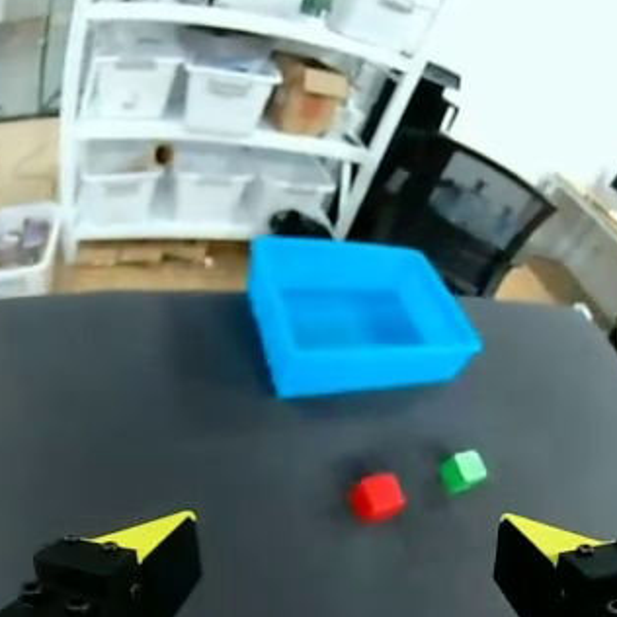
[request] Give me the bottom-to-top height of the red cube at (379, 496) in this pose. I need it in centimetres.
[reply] 2.7
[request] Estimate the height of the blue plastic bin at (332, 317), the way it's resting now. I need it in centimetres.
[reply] 6.8
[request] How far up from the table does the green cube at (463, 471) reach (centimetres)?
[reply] 2.8
